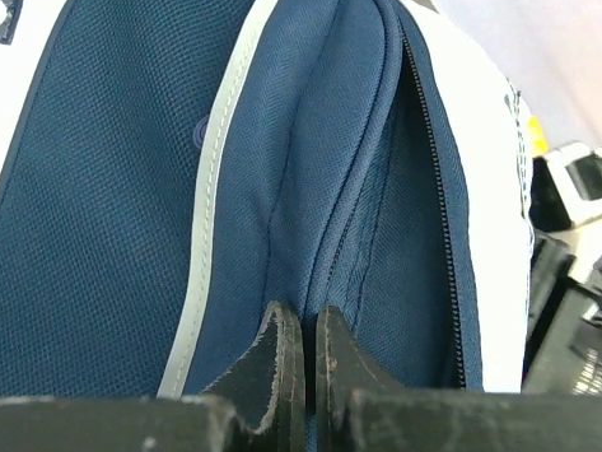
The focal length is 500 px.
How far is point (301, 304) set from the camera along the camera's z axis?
5.14 inches

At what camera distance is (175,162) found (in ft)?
0.563

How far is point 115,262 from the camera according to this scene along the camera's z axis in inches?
6.61

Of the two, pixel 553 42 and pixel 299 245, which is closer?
pixel 299 245

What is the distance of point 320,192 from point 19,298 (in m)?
0.110

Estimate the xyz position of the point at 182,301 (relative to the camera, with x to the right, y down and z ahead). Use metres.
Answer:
(-0.039, 0.025, 0.164)

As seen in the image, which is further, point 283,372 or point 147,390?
point 147,390

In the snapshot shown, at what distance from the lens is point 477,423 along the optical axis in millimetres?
32

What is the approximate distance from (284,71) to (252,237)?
2.08 inches

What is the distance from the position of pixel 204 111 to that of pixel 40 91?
6.1 cm

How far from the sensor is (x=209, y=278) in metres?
0.158

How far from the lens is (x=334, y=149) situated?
5.59 inches

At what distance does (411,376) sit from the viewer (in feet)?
0.498

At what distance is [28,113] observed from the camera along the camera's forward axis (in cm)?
18.0

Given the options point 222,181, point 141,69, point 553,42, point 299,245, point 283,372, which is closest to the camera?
point 283,372

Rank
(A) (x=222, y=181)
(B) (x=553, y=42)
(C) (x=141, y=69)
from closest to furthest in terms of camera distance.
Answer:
(A) (x=222, y=181) < (C) (x=141, y=69) < (B) (x=553, y=42)

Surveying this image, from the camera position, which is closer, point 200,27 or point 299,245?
point 299,245

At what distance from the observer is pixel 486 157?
155mm

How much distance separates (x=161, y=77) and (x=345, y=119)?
0.234ft

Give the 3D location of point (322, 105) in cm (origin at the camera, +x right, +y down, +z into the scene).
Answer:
(0.7, -3.6, 15.1)

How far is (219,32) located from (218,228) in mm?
70

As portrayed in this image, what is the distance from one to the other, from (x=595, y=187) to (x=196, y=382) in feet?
0.668

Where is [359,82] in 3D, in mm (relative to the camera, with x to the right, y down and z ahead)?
(17, -42, 147)
